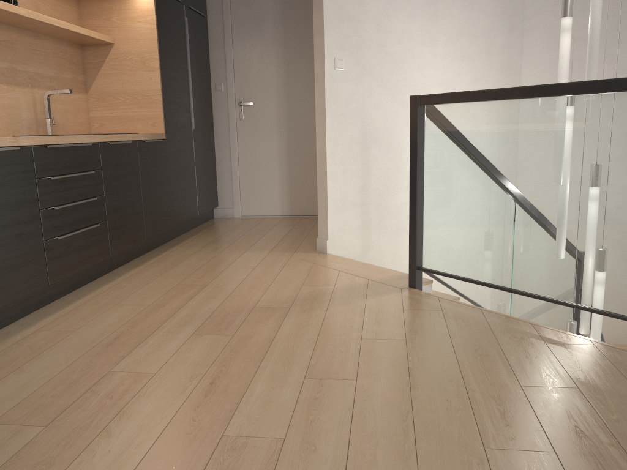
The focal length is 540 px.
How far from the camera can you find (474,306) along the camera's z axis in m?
2.57

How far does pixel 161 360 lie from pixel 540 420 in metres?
1.33

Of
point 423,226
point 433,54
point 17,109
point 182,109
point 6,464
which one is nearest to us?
point 6,464

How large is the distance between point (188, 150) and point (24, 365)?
9.32 feet

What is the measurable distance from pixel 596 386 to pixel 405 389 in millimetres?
621

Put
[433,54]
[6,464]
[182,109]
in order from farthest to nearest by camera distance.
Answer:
[182,109]
[433,54]
[6,464]

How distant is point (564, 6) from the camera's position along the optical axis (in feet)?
10.3

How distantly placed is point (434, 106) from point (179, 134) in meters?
2.45

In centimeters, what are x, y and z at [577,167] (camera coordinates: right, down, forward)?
(104, -26, 214)

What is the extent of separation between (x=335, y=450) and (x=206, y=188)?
3.92m

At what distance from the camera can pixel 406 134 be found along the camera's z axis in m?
4.07

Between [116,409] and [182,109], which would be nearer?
[116,409]

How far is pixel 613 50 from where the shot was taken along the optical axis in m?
4.72

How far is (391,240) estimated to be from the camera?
413 centimetres

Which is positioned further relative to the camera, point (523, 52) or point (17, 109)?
point (523, 52)

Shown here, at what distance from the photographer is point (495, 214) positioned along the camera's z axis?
2462mm

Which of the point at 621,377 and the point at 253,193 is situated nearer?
the point at 621,377

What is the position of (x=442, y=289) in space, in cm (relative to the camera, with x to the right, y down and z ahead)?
(109, 46, 458)

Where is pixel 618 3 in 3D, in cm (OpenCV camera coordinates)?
(261, -199, 465)

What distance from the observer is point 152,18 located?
3.98 m

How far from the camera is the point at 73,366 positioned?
6.65ft

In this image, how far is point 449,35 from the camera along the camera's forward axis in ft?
13.8

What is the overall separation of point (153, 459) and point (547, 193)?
179cm
